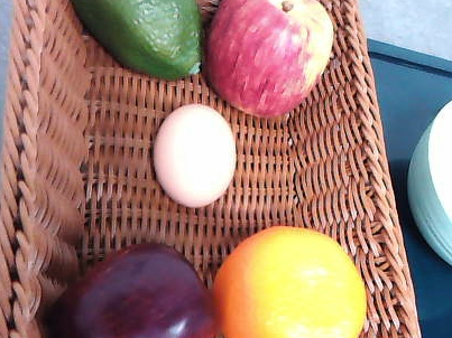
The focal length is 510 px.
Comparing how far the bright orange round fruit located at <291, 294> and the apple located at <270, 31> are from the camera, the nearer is the bright orange round fruit.
